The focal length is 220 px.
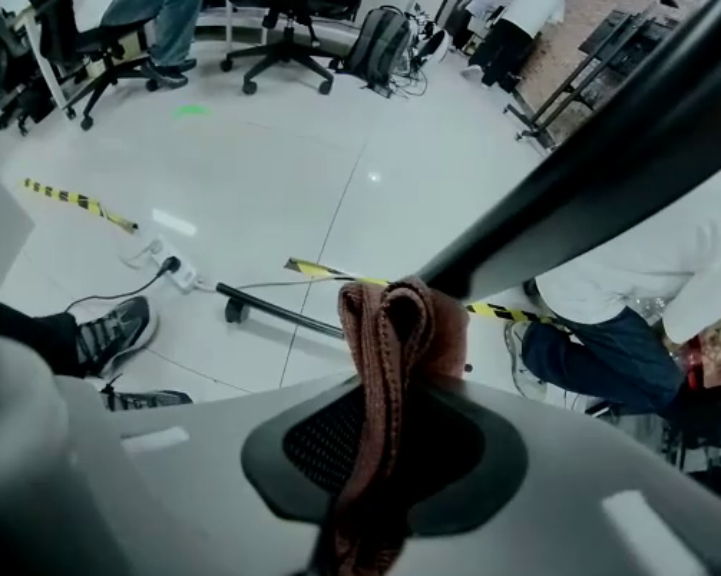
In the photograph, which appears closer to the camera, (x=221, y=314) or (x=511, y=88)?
(x=221, y=314)

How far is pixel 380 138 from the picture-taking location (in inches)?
29.06

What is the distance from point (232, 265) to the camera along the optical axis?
473 millimetres

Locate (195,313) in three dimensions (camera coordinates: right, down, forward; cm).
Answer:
(-35.4, 5.9, 42.0)

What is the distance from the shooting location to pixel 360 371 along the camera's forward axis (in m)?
0.10

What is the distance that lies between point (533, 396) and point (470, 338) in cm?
30.6

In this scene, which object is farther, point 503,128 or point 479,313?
point 503,128

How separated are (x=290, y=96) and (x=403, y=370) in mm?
1082

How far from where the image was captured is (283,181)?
57.5 centimetres

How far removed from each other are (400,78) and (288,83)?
2.487 feet

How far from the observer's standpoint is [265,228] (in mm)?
520

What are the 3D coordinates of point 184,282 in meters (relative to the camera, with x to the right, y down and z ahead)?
(-0.383, -0.004, 0.415)

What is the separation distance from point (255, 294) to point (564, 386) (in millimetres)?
820

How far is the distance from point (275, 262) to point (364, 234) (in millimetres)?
240

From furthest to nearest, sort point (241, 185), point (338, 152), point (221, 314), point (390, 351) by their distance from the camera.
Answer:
point (338, 152)
point (241, 185)
point (221, 314)
point (390, 351)

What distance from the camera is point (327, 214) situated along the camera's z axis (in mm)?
573

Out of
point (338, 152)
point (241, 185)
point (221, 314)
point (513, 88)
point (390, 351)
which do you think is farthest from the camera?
point (513, 88)

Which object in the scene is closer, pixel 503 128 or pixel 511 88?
pixel 503 128

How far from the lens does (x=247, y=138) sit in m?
0.59

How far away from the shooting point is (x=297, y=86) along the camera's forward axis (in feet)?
2.44

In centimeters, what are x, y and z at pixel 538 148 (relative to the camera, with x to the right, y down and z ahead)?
(142.2, -112.0, 121.9)

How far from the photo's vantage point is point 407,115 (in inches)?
33.52

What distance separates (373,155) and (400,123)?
314 millimetres
